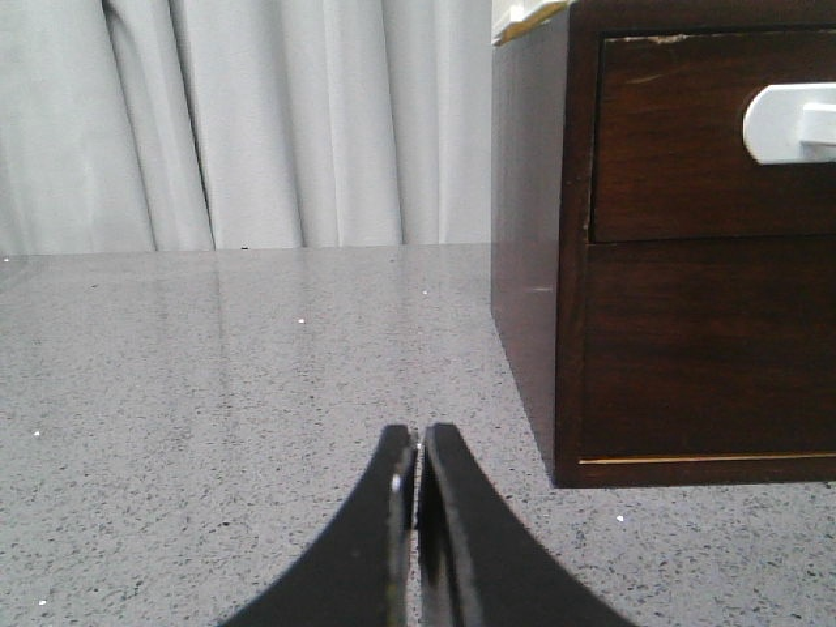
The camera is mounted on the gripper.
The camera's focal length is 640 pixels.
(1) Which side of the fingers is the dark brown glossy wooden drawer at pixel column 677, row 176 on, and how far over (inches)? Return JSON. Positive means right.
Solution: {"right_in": 4.2}
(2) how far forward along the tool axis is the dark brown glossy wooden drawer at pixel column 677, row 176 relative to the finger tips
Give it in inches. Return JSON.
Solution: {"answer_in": 6.3}
